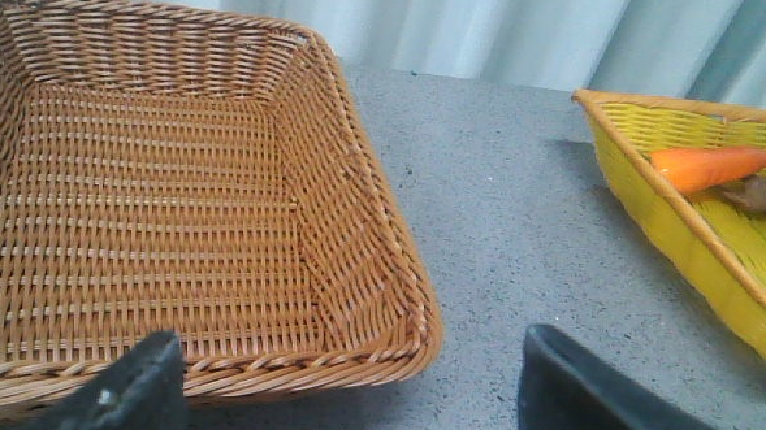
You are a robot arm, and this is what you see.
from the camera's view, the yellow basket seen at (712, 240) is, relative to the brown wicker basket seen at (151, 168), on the right.
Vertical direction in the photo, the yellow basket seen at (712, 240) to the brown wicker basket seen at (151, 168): up.
